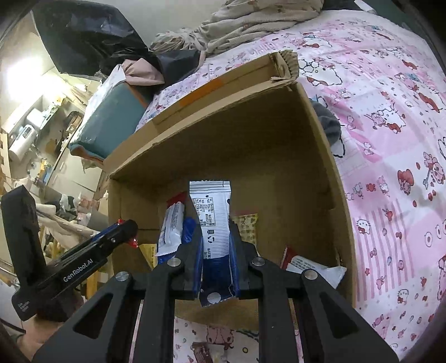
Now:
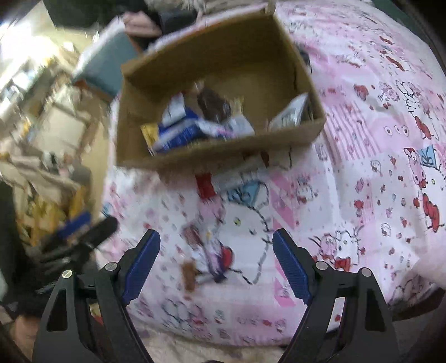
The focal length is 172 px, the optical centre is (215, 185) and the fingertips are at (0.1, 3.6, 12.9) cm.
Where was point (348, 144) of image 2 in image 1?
[379, 275]
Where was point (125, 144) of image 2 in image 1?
[124, 264]
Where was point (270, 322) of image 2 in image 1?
out of view
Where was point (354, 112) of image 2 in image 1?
[395, 219]
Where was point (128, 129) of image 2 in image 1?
[125, 248]
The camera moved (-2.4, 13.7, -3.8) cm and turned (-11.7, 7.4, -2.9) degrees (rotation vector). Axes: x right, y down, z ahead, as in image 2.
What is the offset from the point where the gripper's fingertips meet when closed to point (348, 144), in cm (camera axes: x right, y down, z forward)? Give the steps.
Same point in image 1: (379, 275)
Lens distortion: too large to triangulate
Estimated depth ~ 17.8 cm
Right of the camera ~ 18.1 cm
Down from the camera ~ -5.6 cm
Offset = (right, down, depth) - fingertips = (18.1, -5.6, 17.8) - (0.1, 3.6, 12.9) = (18.0, -9.2, 4.9) cm
Is that point where the fingertips would close? no
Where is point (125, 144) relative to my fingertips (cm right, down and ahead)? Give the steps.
Same point in image 1: (124, 264)
Lens distortion: too large to triangulate
Estimated depth ~ 25.3 cm
Right of the camera ~ -15.0 cm
Down from the camera ~ -6.9 cm
Offset = (right, down, depth) - fingertips = (-15.0, -6.9, 25.3) - (0.1, 3.6, 12.9) = (-15.1, -10.5, 12.4) cm
Is that point where the fingertips would close? no
